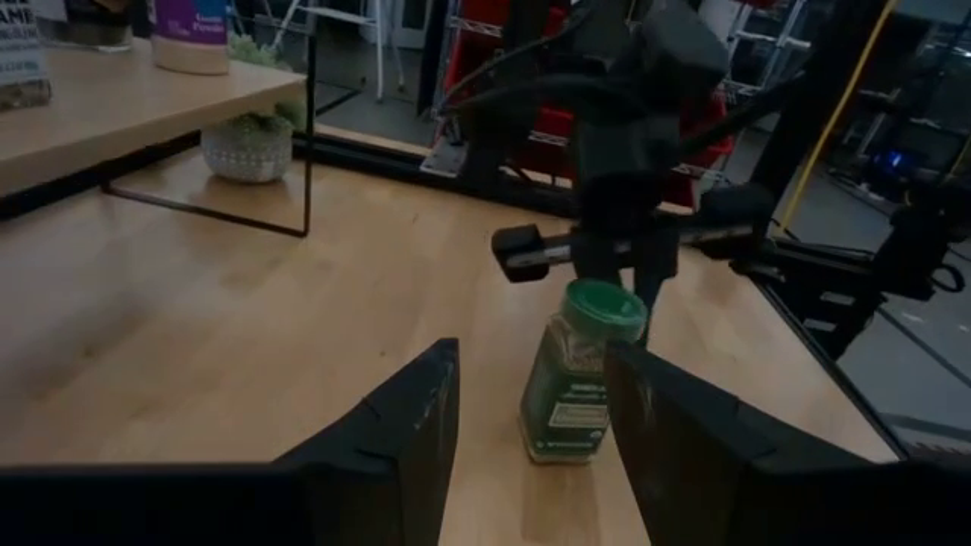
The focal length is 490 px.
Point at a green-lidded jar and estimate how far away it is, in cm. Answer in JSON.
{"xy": [601, 316], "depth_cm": 24.4}
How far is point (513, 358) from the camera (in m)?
0.369
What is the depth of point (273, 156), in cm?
53.3
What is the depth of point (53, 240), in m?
0.376
